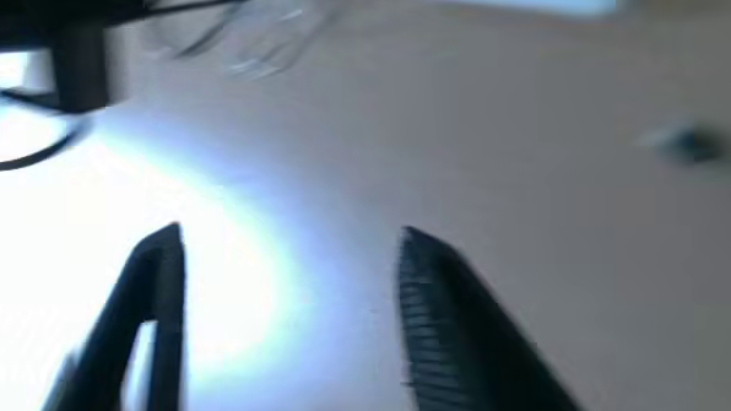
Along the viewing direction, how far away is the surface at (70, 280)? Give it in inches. Depth: 33.1 inches.
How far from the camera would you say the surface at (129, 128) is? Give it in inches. Depth: 33.5 inches.
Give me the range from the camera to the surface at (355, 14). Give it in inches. The depth is 23.9 inches.
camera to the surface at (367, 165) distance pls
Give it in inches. The depth is 21.5 inches.
